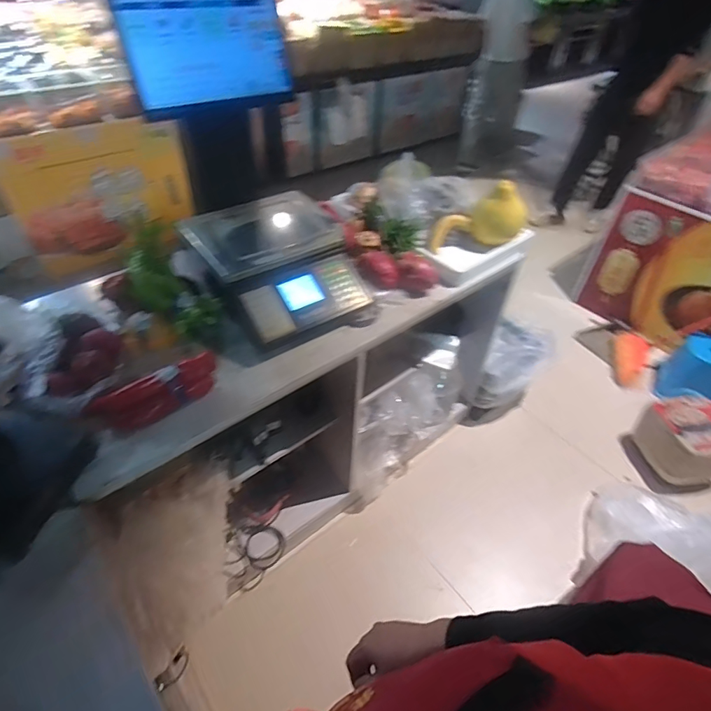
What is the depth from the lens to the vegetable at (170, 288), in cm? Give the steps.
Opposite edges: (133, 225), (219, 343)
Physical size across the line of sight ≈ 34.4 cm
Size in the image = sqrt((219 - 133)^2 + (343 - 225)^2) = 146 px
Focal length ≈ 450 px
Distance from the camera = focal length * physical size / size in the image = 450 * 34.4 / 146 = 106.0 cm
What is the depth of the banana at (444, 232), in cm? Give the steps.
Opposite edges: (428, 247), (471, 218)
Physical size across the line of sight ≈ 15.1 cm
Size in the image = sqrt((471 - 428)^2 + (247 - 218)^2) = 52 px
Distance from the camera = focal length * physical size / size in the image = 450 * 15.1 / 52 = 130.7 cm
